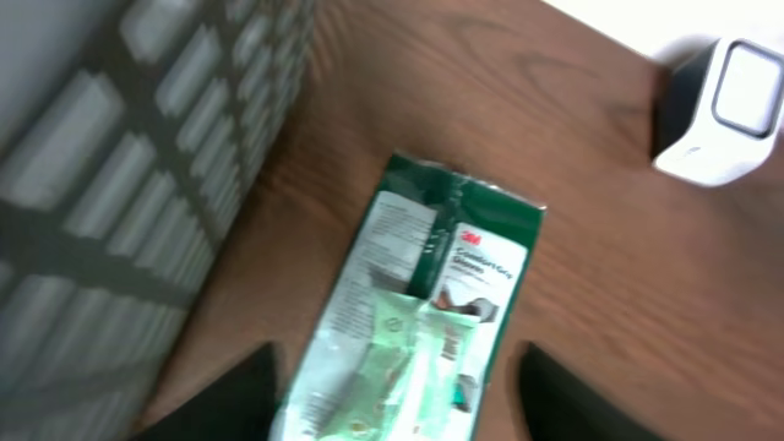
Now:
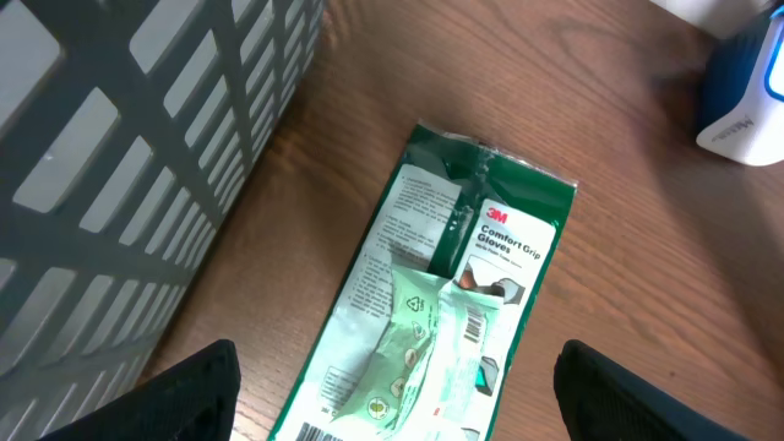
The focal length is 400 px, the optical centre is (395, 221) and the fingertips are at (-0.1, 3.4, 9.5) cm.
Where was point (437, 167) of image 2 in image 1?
[413, 193]
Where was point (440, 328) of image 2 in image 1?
[418, 348]
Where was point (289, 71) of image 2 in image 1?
[280, 105]
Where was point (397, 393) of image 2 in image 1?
[377, 412]
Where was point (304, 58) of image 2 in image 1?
[292, 91]
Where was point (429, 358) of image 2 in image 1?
[407, 377]
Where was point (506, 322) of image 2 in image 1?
[482, 340]
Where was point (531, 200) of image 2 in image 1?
[502, 223]
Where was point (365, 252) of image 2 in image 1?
[346, 277]
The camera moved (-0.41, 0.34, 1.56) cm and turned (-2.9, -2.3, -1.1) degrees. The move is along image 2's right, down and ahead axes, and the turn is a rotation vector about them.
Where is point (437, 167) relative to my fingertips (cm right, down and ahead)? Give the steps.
Match in image 1: (413, 193)
Lens distortion: small
Corrected for the turn = (413, 193) rotated by (2.9, 2.3, 1.1) degrees = (430, 173)
Shift in x = 430 - 437 = -7 px, too small to triangulate
Estimated depth ~ 31.1 cm
Right of the camera = (x - centre x) * depth / focal length = (437 - 395) * 31.1 / 400 = 3.3 cm
Down from the camera = (y - centre y) * depth / focal length = (167 - 221) * 31.1 / 400 = -4.2 cm
Offset = (right, down, depth) - fingertips = (3.3, -4.2, 31.1) - (-0.1, 3.4, 9.5) = (3.4, -7.6, 21.6) cm
Between the fingers? no
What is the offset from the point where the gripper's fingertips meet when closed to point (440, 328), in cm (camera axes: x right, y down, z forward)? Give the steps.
Match in image 1: (418, 348)
Lens distortion: small
Corrected for the turn = (418, 348) rotated by (2.9, 2.3, 1.1) degrees = (431, 327)
Shift in x = 431 - 440 = -9 px, too small to triangulate
Estimated depth ~ 24.1 cm
Right of the camera = (x - centre x) * depth / focal length = (440 - 395) * 24.1 / 400 = 2.7 cm
Down from the camera = (y - centre y) * depth / focal length = (328 - 221) * 24.1 / 400 = 6.4 cm
Offset = (right, down, depth) - fingertips = (2.7, 6.4, 24.1) - (-0.1, 3.4, 9.5) = (2.8, 3.0, 14.6) cm
Between the fingers? no
